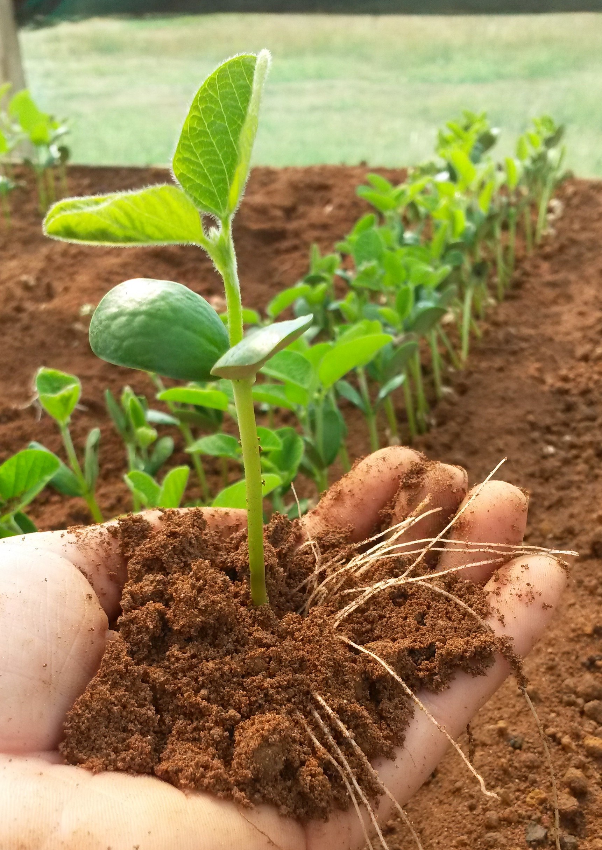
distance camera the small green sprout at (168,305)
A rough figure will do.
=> around 21 cm
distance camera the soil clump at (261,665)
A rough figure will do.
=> around 24 cm
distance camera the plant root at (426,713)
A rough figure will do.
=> around 23 cm
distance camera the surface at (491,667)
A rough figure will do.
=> around 25 cm
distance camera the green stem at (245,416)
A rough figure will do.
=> around 22 cm
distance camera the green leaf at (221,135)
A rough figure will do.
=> around 21 cm
